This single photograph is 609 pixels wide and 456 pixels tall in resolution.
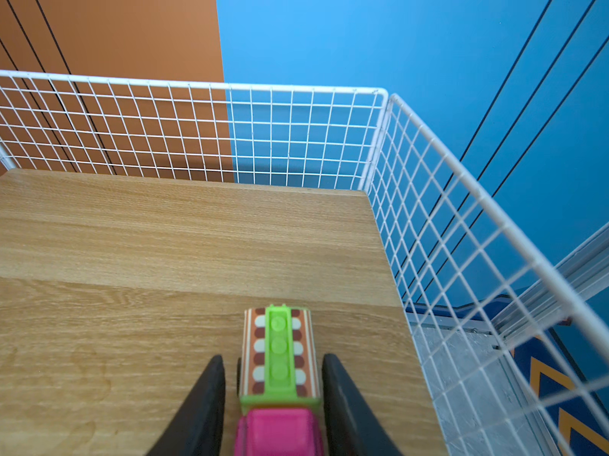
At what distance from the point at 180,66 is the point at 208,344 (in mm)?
309

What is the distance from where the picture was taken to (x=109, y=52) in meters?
0.27

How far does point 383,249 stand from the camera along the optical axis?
16.8cm

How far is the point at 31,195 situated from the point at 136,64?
0.680 feet

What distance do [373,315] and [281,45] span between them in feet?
0.91

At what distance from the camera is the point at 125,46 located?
271mm

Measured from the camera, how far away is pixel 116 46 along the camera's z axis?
10.64 inches

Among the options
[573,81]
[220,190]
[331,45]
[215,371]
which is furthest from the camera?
[573,81]

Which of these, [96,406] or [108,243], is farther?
[108,243]

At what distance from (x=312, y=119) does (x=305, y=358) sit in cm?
30.2

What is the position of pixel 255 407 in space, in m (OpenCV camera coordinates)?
(-0.015, 0.050, 0.076)

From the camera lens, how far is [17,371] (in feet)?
0.31

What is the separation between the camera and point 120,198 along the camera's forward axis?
0.558ft

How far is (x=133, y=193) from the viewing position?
0.576 feet

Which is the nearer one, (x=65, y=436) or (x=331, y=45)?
(x=65, y=436)

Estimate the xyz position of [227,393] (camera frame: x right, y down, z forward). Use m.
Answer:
(-0.031, 0.062, 0.101)

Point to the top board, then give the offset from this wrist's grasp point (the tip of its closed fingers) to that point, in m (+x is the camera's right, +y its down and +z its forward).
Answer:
(153, 244), offset (-0.080, -0.038, 0.052)

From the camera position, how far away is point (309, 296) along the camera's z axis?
0.454 feet
